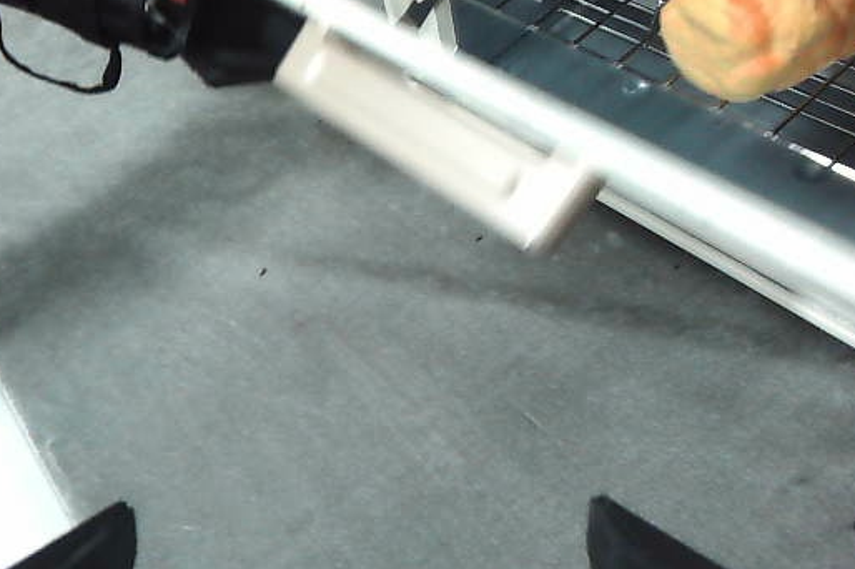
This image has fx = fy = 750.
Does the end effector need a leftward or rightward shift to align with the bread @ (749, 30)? right
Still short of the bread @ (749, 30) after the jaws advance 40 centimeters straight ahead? nope
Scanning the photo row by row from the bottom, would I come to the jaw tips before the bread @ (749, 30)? yep
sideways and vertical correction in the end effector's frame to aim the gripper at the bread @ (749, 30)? right by 12.4 centimeters and up by 7.8 centimeters
